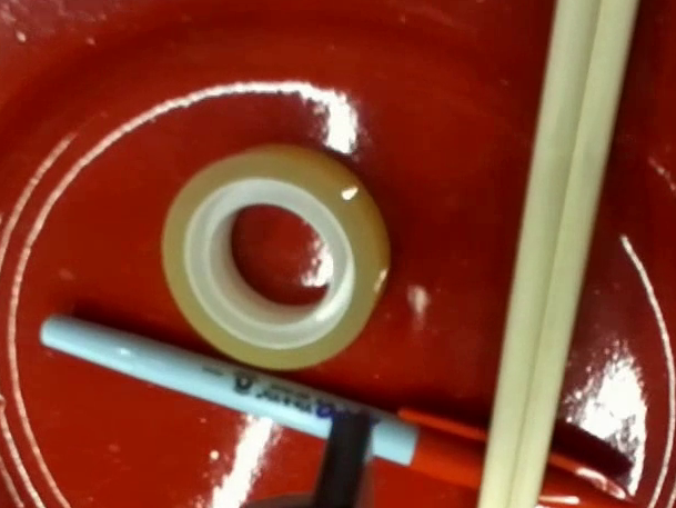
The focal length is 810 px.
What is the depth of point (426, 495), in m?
0.196
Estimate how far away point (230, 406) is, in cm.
18.4
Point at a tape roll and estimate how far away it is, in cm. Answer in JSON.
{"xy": [275, 336], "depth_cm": 17.2}
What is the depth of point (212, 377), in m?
0.182
